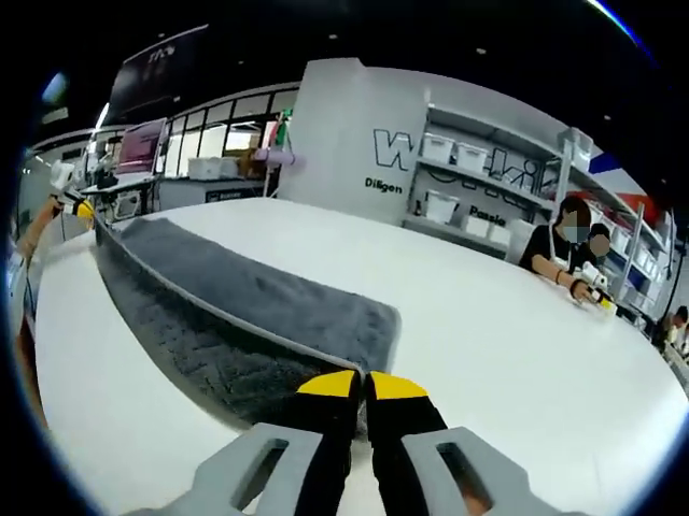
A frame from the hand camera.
1. What depth would a depth sensor at the camera report for the surface at <320, 283>? Round it. Spell it out.
Thirty-eight centimetres.
2. Distance of the surface at <394, 143> from the lens? Round it. Spell it out.
Two hundred forty-four centimetres.
3. Which sits closer to the camera, the surface at <241, 129> or the surface at <479, 213>, in this frame?
The surface at <479, 213>.
4. Need the farther of the surface at <444, 247> and the surface at <363, 127> from the camera.
The surface at <363, 127>.
5. Estimate how far from the lens the surface at <405, 186> is. Round it. Spell it out.
Two hundred fifty-six centimetres.
6. What's the length of the vector from the surface at <405, 186> to the surface at <363, 127>? Round it. Spell it out.
Ninety-three centimetres.
